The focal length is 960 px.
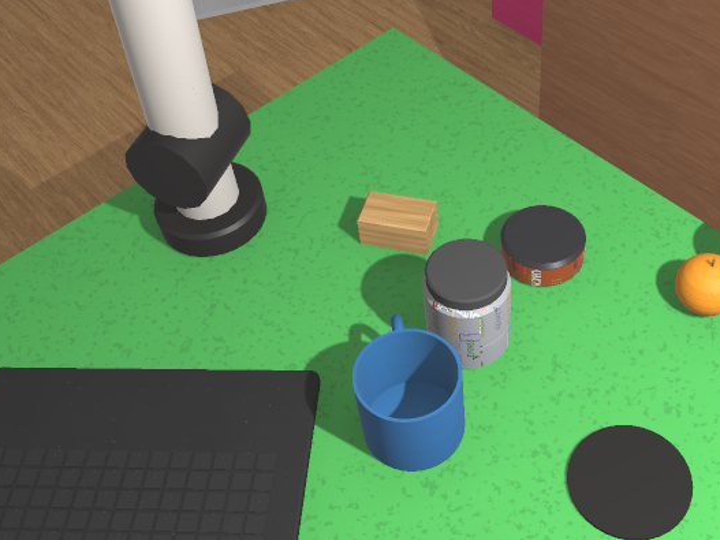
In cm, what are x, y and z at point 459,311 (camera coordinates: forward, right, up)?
(82.9, 8.7, -3.6)

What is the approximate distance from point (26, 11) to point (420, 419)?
7.056 feet

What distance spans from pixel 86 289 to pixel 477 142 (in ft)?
1.49

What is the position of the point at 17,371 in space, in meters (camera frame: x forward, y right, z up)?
(0.939, -0.325, -0.096)

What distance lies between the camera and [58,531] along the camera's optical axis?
0.83m

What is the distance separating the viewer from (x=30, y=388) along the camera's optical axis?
0.92 meters

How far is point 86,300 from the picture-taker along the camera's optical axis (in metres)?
1.00

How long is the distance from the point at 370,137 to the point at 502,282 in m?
0.35

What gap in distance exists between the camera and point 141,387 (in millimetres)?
910

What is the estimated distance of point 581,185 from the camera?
3.367 feet

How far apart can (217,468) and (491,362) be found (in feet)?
0.86

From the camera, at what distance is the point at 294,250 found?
1.01 m

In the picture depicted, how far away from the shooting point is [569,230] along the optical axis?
942 mm

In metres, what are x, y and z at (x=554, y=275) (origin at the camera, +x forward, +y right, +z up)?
(0.927, 0.189, -0.006)

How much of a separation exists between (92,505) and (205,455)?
101 mm

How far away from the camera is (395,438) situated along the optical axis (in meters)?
0.80

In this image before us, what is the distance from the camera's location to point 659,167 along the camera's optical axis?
1.45 metres
